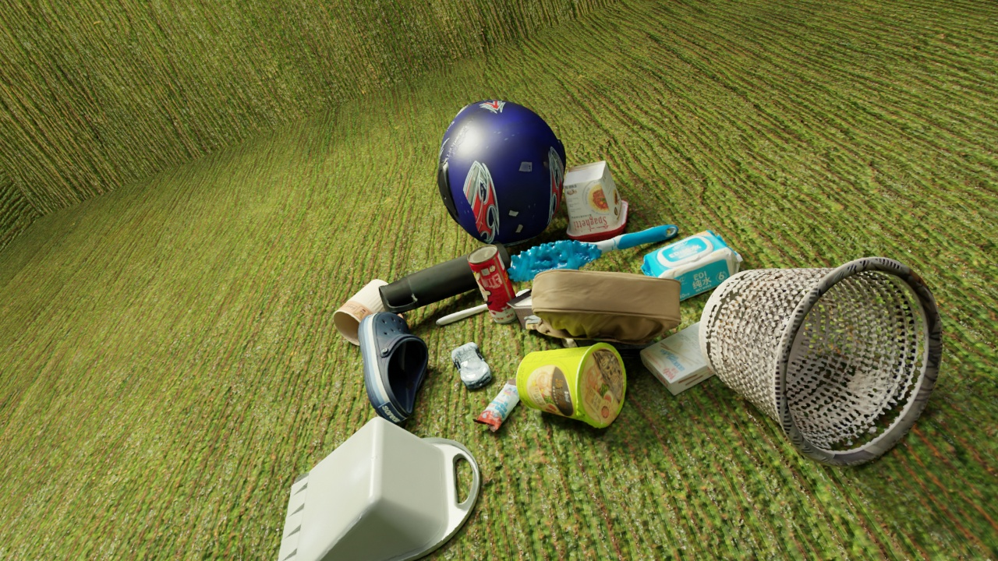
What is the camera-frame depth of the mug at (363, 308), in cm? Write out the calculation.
Opposite edges: (385, 281), (343, 336)
Actual span across the line of sight ≈ 13.0 cm
Apparent span = √((385 - 343)² + (336 - 281)²) = 69 px
Focal length ≈ 720 px
Distance from the camera = focal length · actual span / apparent span = 720 · 13.0 / 69 = 135.7 cm
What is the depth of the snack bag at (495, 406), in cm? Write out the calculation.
Opposite edges: (515, 379), (478, 422)
Actual span across the line of sight ≈ 8.2 cm
Apparent span = √((515 - 478)² + (422 - 379)²) = 57 px
Distance from the camera = focal length · actual span / apparent span = 720 · 8.2 / 57 = 103.6 cm
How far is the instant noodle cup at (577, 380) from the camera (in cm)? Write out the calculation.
Opposite edges: (515, 383), (626, 383)
Actual span across the line of sight ≈ 15.2 cm
Apparent span = 626 - 515 = 111 px
Distance from the camera = focal length · actual span / apparent span = 720 · 15.2 / 111 = 98.6 cm
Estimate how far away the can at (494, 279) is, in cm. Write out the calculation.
Opposite edges: (483, 246), (504, 324)
Actual span across the line of sight ≈ 13.8 cm
Apparent span = √((504 - 483)² + (324 - 246)²) = 81 px
Distance from the camera = focal length · actual span / apparent span = 720 · 13.8 / 81 = 122.7 cm
